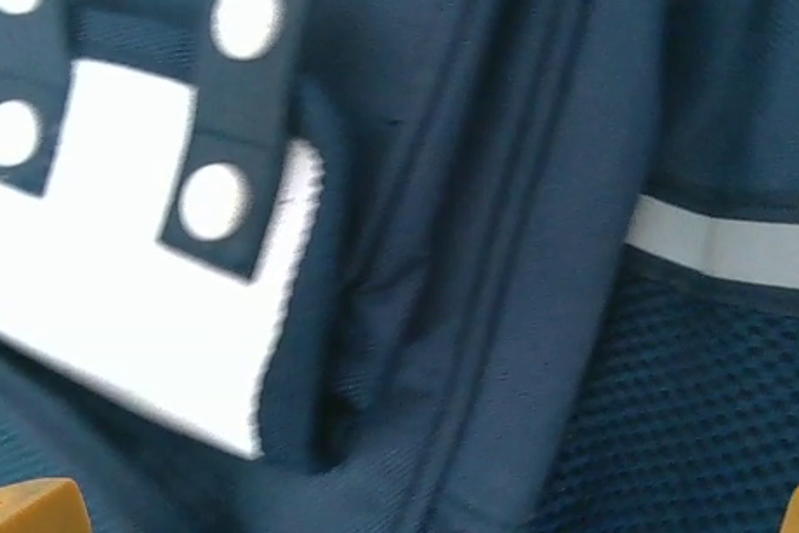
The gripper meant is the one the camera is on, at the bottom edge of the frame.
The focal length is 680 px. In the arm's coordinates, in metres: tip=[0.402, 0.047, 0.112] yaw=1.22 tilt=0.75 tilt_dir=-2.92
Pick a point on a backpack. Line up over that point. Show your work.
Backpack: at (438, 236)
Where the gripper would land: (526, 490)
Offset right in the image ≈ -0.011 m
Offset up in the image ≈ 0.046 m
Image right, in the arm's axes = (cos(yaw), sin(yaw)) = (cos(1.22), sin(1.22)) = (0.344, 0.939)
Image up, in the arm's axes = (-sin(yaw), cos(yaw)) = (-0.939, 0.344)
Move = offset right · image right + offset up · image up = -0.011 · (0.344, 0.939) + 0.046 · (-0.939, 0.344) = (-0.047, 0.005) m
Goal = tip + move = (0.402, 0.047) + (-0.047, 0.005) = (0.355, 0.052) m
Distance to move = √((-0.047)² + 0.005²) = 0.047 m
Lined up before the move (within 0.02 m)? 0.047 ≥ 0.02, so no
